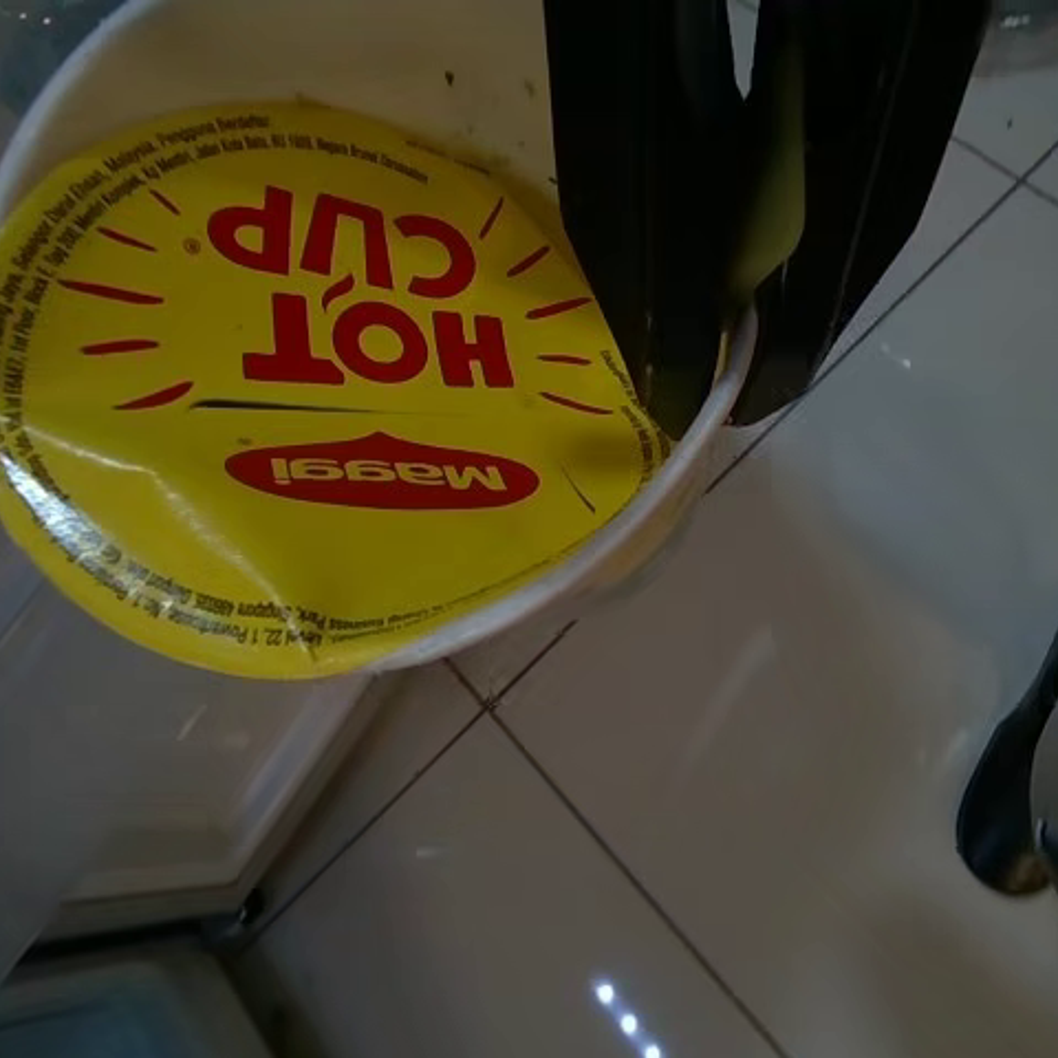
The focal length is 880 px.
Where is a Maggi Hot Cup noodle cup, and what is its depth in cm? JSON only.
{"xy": [294, 402], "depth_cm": 11.5}
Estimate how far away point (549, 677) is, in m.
0.699
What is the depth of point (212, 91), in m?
0.119
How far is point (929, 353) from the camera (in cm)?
68.1
